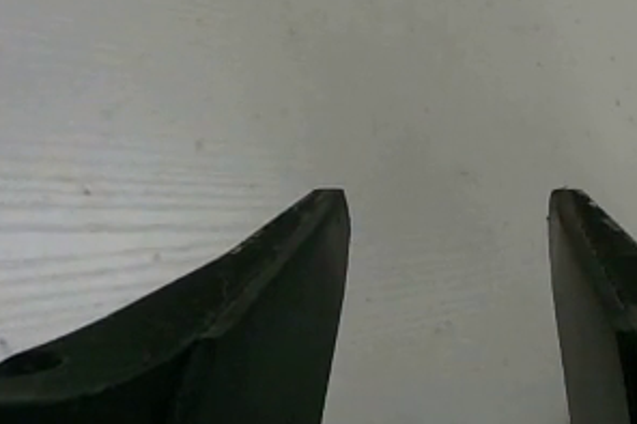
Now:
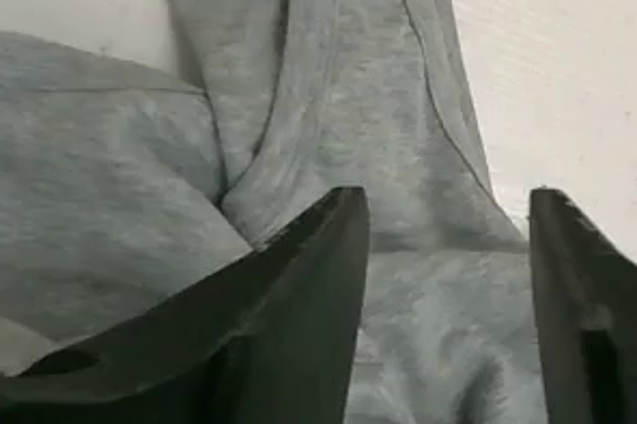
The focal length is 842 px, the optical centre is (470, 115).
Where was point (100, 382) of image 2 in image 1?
on the gripper
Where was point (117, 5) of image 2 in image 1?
out of view
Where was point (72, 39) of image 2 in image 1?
out of view
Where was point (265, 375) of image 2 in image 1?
on the gripper
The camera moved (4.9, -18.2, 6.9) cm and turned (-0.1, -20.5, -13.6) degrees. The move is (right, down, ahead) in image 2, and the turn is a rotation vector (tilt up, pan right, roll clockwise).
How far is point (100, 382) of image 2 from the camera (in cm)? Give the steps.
Match in image 1: it moves with the camera, so can't triangulate
Estimated depth ≈ 6.6 cm
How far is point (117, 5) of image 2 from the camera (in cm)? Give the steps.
Match in image 1: out of view, so can't triangulate
Estimated depth ≈ 24.1 cm
